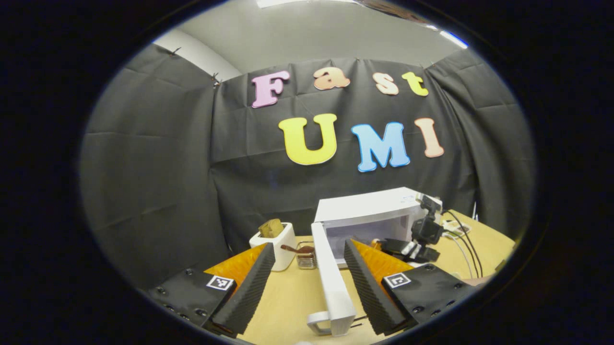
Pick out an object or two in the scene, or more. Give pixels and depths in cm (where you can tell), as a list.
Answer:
- small glass jar (306, 256)
- opened oven door (331, 282): 17.6 cm
- white toaster (280, 239): 51.3 cm

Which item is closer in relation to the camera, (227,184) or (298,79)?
(227,184)

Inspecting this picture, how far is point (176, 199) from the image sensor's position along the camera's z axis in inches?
22.35

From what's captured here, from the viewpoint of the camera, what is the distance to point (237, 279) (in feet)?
0.236

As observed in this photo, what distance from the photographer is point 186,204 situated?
0.620 m

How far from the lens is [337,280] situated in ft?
0.593

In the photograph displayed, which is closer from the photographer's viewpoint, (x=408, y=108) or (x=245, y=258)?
(x=245, y=258)

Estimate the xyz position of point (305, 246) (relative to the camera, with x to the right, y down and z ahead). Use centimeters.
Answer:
(-0.2, 32.6, 55.2)

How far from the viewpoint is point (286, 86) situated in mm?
937

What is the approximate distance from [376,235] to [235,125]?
41.57 inches

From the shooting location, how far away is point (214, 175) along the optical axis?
830mm

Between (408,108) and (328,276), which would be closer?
(328,276)

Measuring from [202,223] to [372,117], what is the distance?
4.126 ft

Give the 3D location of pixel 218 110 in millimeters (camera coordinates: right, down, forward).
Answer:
(-629, -524, 880)

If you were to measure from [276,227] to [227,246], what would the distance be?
565 mm

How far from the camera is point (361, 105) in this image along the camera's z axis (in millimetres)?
868

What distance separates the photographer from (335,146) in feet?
2.814

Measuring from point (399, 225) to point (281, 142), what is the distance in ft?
2.520
